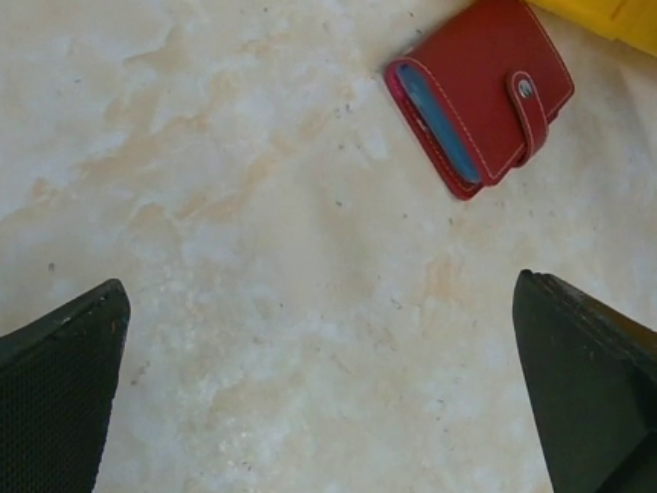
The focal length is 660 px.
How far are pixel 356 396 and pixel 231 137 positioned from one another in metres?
0.113

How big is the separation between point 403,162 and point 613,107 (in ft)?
0.628

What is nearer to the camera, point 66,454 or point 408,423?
point 66,454

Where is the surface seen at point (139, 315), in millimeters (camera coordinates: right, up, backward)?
(-63, -23, -222)

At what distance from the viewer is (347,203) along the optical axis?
28.0 centimetres

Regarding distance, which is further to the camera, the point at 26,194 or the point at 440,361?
the point at 440,361

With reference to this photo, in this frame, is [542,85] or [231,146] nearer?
[231,146]

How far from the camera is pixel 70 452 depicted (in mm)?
119

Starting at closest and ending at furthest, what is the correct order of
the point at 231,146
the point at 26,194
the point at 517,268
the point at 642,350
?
1. the point at 642,350
2. the point at 26,194
3. the point at 231,146
4. the point at 517,268

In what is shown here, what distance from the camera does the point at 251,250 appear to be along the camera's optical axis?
0.250 m

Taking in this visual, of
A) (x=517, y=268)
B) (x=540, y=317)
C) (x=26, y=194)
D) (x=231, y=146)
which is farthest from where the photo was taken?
(x=517, y=268)

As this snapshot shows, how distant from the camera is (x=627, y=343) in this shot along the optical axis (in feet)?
0.355

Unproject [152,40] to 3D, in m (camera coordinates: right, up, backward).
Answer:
(-0.066, 0.077, -0.241)

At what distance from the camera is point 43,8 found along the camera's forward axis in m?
0.221

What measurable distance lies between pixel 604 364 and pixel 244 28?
0.676ft

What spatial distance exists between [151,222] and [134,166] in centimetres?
2.1

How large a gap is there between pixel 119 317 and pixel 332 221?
141 millimetres

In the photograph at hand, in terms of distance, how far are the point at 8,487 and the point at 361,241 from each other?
196 millimetres

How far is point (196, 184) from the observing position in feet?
0.792

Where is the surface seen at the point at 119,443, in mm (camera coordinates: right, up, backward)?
(-66, -62, -211)

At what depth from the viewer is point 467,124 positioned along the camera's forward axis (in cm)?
29.9

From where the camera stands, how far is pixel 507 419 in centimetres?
31.0

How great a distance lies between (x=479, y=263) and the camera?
318mm
